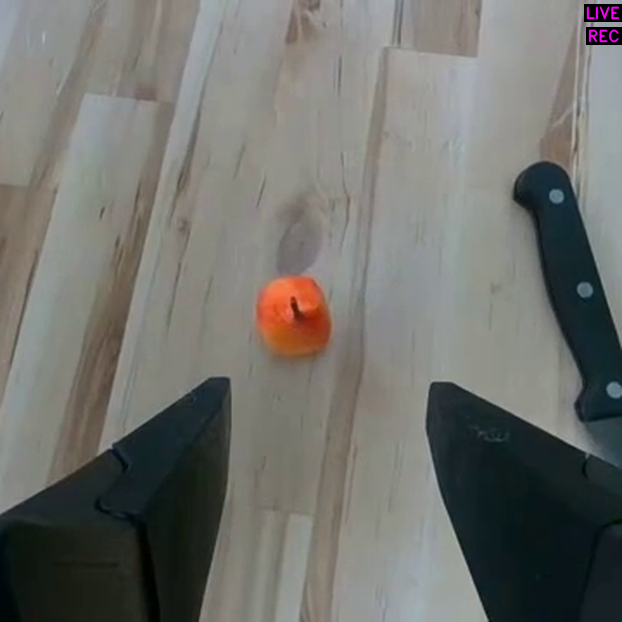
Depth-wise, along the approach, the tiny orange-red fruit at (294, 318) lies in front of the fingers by 3.7 inches.
